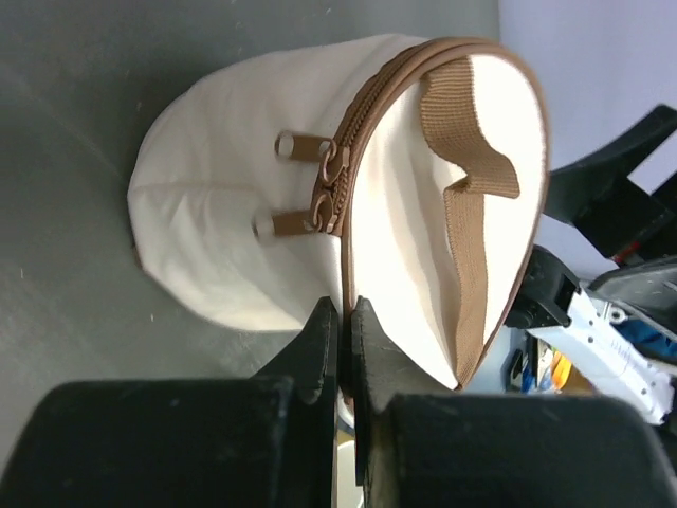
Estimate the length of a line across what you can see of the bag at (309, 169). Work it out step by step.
Real size: about 20.8 cm
Edge pixels: (153, 126), (533, 232)
Apparent size = sqrt((533 - 153)^2 + (232 - 126)^2) = 395 px
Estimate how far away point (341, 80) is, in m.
0.141
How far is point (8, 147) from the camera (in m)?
0.181
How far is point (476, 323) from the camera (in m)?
0.212
